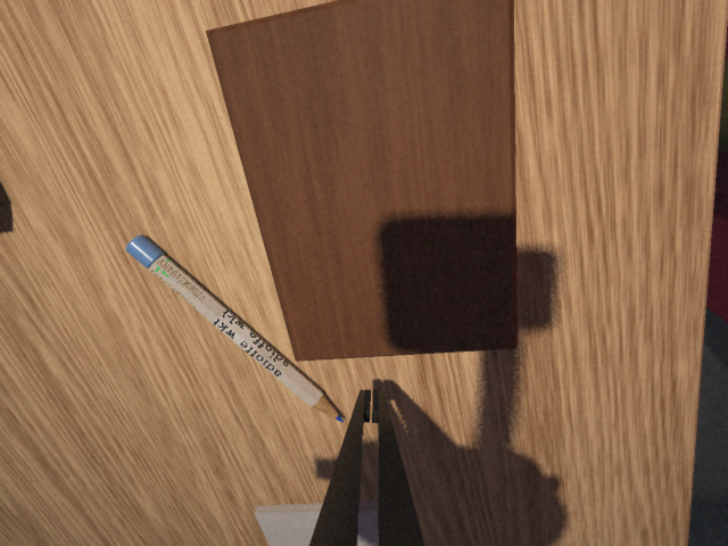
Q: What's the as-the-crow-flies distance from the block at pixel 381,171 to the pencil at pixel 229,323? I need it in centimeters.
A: About 13.5 cm
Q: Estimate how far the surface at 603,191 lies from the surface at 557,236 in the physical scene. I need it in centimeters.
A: About 2.3 cm
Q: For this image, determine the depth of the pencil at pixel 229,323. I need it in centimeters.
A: About 18.7 cm
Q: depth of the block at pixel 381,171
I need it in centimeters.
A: About 8.0 cm
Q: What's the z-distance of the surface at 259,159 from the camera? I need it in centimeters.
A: About 8.2 cm
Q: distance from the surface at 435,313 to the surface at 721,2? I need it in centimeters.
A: About 13.9 cm
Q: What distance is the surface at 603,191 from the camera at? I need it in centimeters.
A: About 15.0 cm
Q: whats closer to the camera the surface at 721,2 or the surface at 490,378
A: The surface at 721,2
